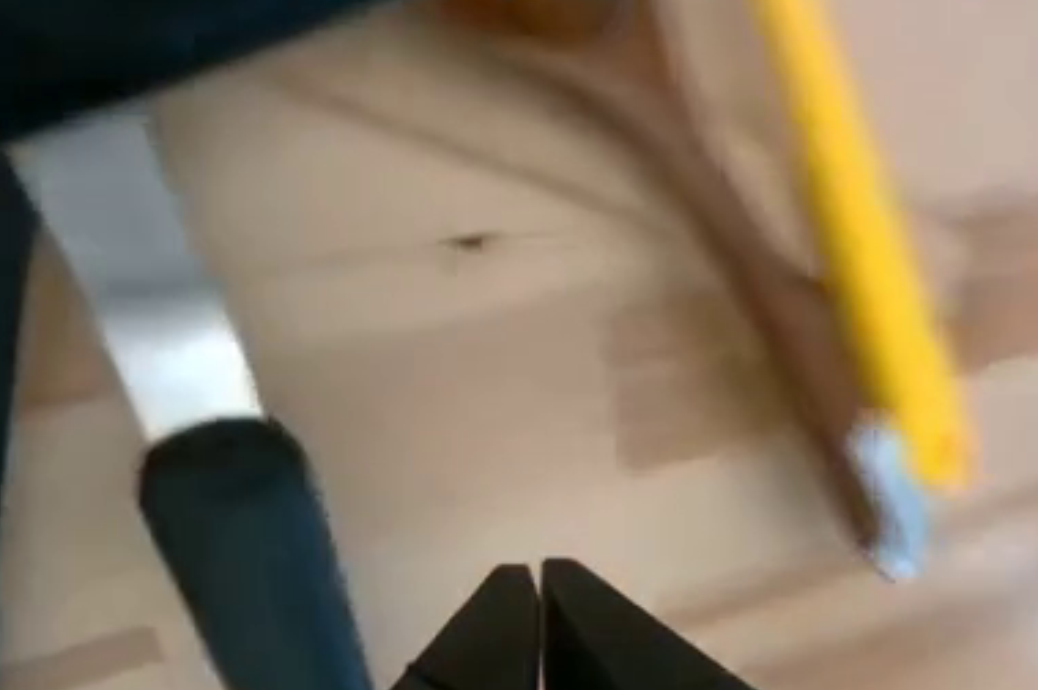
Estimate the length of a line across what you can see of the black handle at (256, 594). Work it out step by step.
True size ≈ 2.7 cm
Edges: (193, 620), (338, 562)
Size in the image = √((338 − 193)² + (620 − 562)²) = 156 px
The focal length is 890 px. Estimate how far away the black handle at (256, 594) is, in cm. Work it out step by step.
Depth = focal length × true size / size in the image = 890 × 2.7 / 156 = 15.4 cm
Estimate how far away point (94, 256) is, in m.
0.140
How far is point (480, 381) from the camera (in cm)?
17.3
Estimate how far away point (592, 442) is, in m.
0.184
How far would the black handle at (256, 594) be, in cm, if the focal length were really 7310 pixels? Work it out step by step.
Depth = focal length × true size / size in the image = 7310 × 2.7 / 156 = 126.5 cm
